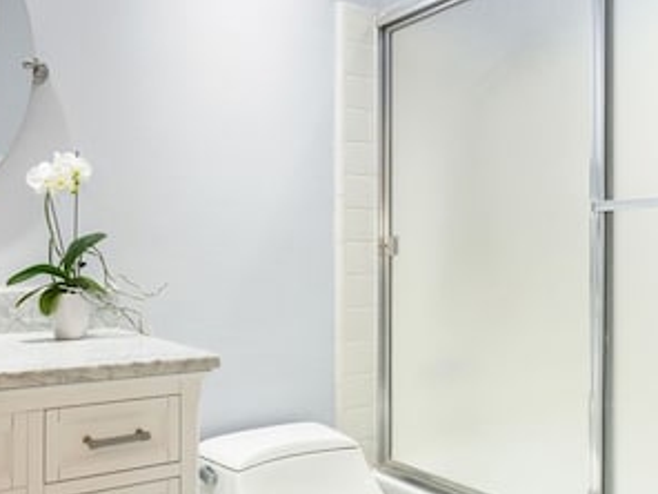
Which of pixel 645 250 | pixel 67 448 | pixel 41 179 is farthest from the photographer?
pixel 645 250

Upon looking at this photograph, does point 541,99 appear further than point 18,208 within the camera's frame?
Yes

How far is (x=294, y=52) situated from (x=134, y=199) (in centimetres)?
72

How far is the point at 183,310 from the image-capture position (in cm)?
177

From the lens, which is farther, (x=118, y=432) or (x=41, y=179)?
(x=41, y=179)

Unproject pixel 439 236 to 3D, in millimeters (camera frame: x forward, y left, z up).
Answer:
(2161, -328, 25)

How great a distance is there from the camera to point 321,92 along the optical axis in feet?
7.03

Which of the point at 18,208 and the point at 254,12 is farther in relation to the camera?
the point at 254,12

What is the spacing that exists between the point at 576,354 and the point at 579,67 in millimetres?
753

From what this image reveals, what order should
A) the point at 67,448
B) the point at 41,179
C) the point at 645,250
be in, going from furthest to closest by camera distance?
the point at 645,250 → the point at 41,179 → the point at 67,448

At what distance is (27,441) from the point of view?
1002 mm

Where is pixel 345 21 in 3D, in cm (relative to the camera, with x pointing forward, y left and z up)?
(220, -4, 71)

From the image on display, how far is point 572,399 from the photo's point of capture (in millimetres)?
1852

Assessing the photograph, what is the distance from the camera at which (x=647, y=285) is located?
173 centimetres

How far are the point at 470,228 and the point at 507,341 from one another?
36cm

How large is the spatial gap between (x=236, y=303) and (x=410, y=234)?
65cm

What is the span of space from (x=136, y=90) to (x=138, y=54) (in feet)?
0.31

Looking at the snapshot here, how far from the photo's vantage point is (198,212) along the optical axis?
1821 millimetres

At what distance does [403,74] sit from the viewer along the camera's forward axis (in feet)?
7.44

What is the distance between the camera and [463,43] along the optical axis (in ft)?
7.08

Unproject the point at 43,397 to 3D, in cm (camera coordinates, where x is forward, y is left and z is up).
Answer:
(102, 47, -25)

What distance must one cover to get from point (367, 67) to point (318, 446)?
1.24 metres

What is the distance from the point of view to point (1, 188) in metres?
1.48
